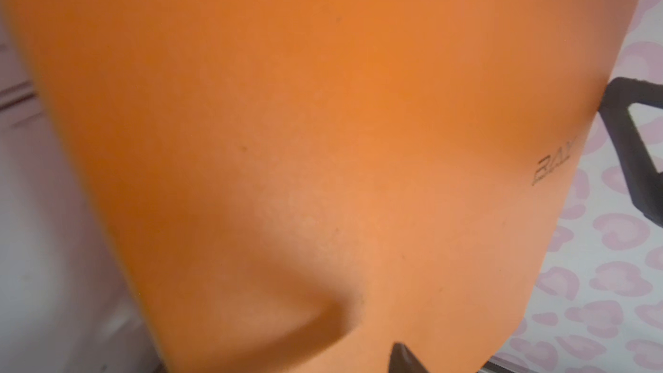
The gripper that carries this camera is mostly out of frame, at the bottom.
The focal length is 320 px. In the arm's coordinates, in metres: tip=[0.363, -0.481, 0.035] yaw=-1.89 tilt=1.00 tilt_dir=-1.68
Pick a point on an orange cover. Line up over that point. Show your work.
Orange cover: at (321, 74)
Spot straight below the gripper: (285, 363)
Offset right in the image ≈ -0.005 m, after correcting for the viewing angle (in raw pixels, the point is right of the landing spot)
Offset up in the image ≈ 0.076 m
Image right, in the arm's axes = (cos(yaw), sin(yaw)) = (cos(-1.89), sin(-1.89)) = (-0.314, -0.949)
Image up, in the arm's axes = (-sin(yaw), cos(yaw)) = (0.949, -0.314)
Move = offset right * image right + offset up * image up = -0.005 * (-0.314, -0.949) + 0.076 * (0.949, -0.314) = (0.074, -0.019) m
Target = tip + move = (0.363, -0.481) + (0.074, -0.019) = (0.437, -0.500) m
Length of the move = sqrt(0.074^2 + (-0.019)^2) = 0.076 m
Lined up before moving (within 0.02 m)? 0.076 >= 0.02, so no
